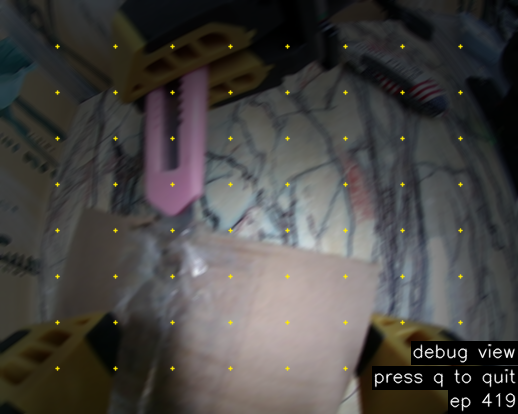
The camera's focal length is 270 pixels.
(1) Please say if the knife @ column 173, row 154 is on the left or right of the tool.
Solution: Left
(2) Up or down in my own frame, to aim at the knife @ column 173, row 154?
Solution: Up
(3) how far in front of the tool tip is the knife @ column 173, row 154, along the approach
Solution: 4.0 cm
